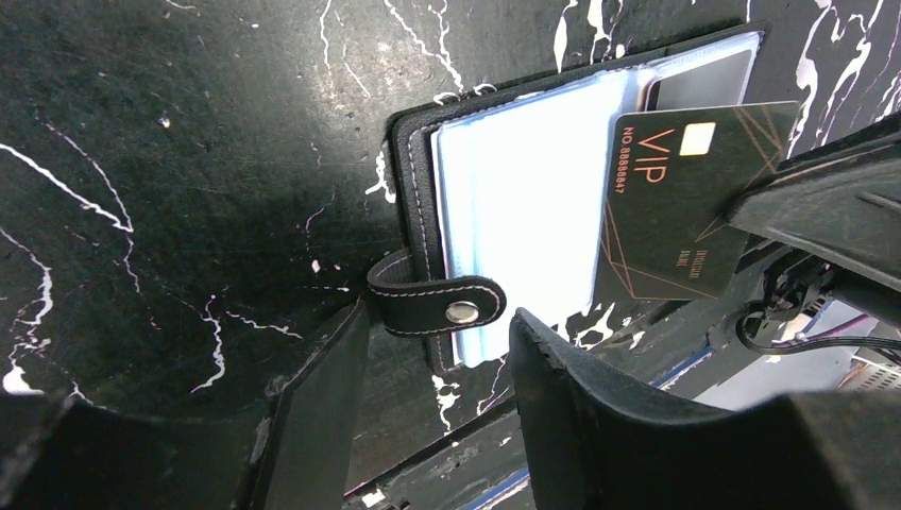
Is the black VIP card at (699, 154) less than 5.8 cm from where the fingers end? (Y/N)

N.

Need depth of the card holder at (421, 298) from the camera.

12.9 cm.

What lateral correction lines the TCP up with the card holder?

Left: 0.3 cm.

